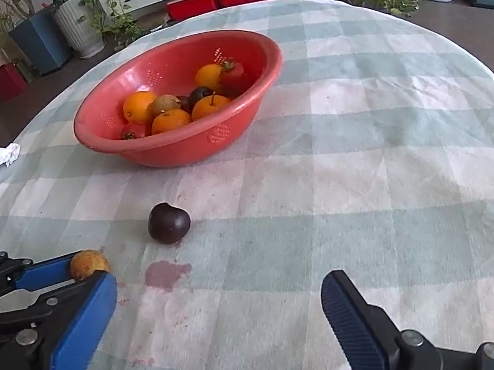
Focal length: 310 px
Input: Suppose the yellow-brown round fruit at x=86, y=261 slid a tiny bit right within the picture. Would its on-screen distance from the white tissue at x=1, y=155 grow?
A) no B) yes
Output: B
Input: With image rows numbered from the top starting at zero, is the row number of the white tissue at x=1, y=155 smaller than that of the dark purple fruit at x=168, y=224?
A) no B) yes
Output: B
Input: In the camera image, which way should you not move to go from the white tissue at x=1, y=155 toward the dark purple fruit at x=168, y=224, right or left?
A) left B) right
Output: A
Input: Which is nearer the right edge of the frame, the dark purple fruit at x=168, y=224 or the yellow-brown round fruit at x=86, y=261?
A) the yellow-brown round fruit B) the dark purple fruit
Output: B
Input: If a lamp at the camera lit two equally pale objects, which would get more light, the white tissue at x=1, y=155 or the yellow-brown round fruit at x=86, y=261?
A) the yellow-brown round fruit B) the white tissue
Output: A
